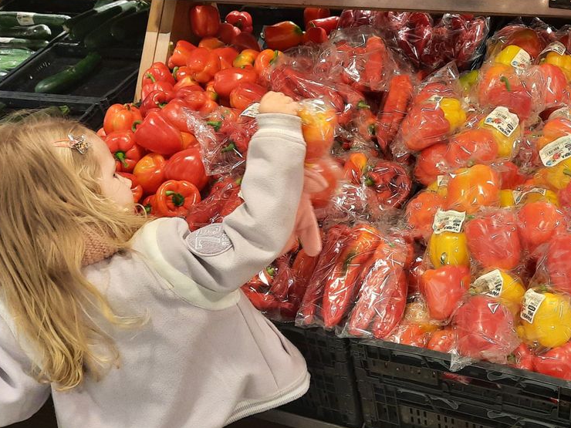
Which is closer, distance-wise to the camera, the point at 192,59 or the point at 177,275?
the point at 177,275

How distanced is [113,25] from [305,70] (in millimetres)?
1374

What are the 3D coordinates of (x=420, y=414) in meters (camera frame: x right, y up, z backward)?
(0.34, -0.51, -1.71)

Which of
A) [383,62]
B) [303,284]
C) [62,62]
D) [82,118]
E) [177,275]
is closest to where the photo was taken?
[177,275]

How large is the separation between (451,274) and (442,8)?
747 millimetres

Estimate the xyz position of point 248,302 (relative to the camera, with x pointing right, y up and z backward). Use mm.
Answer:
(-86, -209, -1635)

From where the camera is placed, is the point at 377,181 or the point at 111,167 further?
the point at 377,181

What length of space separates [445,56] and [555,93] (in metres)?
0.57

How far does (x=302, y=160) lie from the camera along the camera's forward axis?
4.45 feet

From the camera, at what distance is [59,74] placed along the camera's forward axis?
123 inches

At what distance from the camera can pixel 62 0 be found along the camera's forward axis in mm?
3935

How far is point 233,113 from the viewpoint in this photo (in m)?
2.33

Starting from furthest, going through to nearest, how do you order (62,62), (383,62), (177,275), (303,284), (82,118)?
(62,62), (82,118), (383,62), (303,284), (177,275)

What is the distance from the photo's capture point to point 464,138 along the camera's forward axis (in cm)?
189

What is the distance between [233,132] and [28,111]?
89 cm

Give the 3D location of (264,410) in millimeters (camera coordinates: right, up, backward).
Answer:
(-54, -511, -1790)

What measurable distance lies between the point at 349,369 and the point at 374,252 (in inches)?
12.1

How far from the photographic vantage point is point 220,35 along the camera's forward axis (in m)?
2.82

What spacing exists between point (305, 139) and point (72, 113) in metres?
1.65

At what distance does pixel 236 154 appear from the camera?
2187 mm

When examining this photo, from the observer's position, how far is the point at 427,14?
8.19 feet

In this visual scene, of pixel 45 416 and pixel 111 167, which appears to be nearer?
pixel 111 167

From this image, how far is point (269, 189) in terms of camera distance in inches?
52.8
